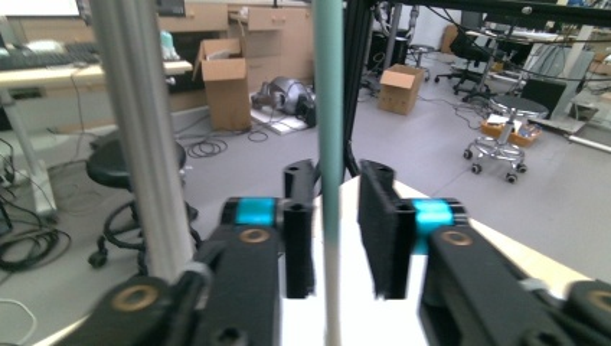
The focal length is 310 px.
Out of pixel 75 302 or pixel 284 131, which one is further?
pixel 284 131

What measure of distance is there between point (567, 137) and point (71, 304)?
3.772 metres

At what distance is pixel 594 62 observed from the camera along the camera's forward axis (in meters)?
3.081

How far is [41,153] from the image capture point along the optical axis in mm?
1771

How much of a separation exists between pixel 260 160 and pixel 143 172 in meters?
1.863

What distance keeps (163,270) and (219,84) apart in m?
2.027

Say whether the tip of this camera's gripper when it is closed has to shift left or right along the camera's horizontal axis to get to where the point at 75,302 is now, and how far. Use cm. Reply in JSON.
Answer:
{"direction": "left", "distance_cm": 79.7}

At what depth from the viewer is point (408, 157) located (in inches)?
87.76

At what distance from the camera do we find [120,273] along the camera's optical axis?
3.858ft

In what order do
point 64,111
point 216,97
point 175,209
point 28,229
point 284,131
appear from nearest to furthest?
point 175,209 → point 28,229 → point 64,111 → point 216,97 → point 284,131

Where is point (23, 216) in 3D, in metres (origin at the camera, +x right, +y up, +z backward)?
(-1.248, -0.201, -1.377)

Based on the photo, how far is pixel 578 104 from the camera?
3.194 meters

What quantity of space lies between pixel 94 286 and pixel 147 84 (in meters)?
1.313

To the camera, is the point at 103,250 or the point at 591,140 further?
the point at 591,140

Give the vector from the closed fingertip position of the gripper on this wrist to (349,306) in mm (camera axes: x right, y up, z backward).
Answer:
(48, -169, -293)

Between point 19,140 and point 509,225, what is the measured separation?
2.442 metres

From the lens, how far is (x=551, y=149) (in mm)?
2590

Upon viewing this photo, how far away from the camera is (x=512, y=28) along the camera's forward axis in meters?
3.274

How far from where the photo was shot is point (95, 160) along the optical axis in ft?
3.316

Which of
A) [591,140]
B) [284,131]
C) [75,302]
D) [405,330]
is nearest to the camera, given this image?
[405,330]

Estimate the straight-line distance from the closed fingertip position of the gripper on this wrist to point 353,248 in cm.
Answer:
40.5

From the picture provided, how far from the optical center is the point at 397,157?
221.6 centimetres

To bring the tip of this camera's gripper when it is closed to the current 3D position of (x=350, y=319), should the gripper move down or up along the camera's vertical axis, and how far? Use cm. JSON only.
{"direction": "down", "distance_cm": 17.8}

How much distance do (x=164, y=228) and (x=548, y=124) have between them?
373.8 cm

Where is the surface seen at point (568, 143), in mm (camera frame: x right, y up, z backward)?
(2350, 252, -2750)

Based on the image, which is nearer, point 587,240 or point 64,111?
point 64,111

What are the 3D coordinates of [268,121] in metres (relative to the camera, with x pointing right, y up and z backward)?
(-0.275, 0.389, -2.434)
